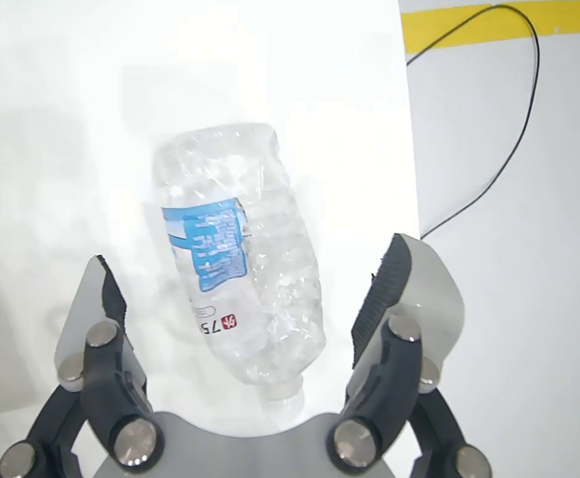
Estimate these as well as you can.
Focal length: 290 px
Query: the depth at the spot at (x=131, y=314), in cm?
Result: roughly 19.2 centimeters
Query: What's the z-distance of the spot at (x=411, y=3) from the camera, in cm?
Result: roughly 81.8 centimeters
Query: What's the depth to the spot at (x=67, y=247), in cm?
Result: roughly 17.3 centimeters
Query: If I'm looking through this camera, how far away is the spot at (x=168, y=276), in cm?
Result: roughly 19.1 centimeters
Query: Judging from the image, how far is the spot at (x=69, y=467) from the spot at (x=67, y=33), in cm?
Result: roughly 20.1 centimeters
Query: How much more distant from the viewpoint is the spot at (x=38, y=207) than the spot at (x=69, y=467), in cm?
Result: roughly 9.9 centimeters
